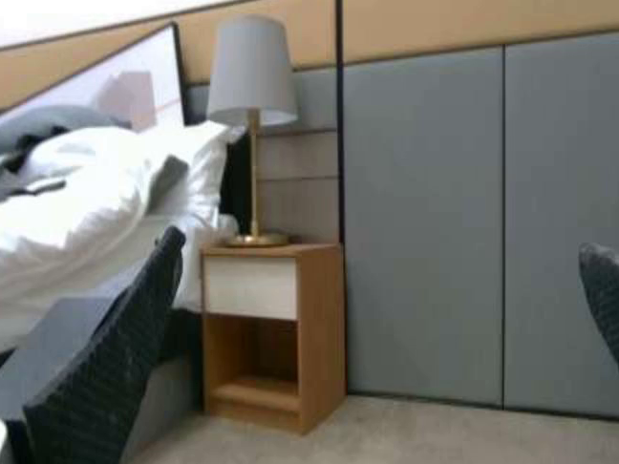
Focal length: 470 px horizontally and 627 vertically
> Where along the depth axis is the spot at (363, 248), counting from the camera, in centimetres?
That's 157.5 cm.
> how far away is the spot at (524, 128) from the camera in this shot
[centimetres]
The spot at (524, 128) sits about 137.3 cm away.
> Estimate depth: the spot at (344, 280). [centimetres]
Depth: 160.1 cm.
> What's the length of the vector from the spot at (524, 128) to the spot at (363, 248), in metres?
My estimate is 0.582 m.
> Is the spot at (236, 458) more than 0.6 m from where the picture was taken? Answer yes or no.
yes
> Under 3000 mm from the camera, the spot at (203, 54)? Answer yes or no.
yes
